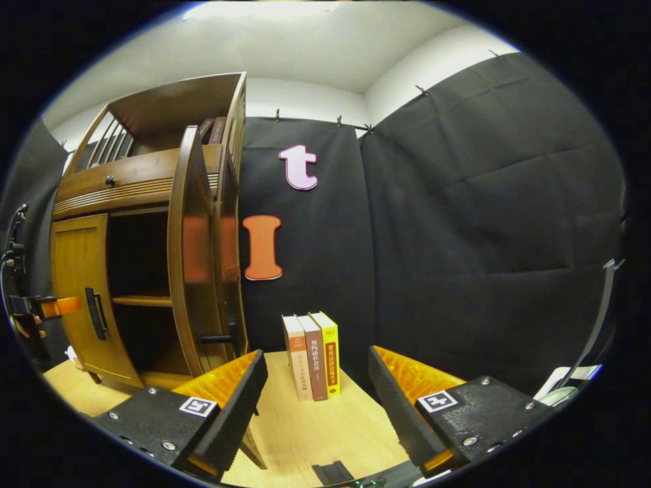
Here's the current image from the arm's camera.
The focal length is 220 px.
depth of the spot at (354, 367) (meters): 0.980
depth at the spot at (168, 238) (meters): 0.122
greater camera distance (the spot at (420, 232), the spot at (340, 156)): spot at (340, 156)
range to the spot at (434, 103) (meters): 0.697
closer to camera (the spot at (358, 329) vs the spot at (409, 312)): spot at (409, 312)
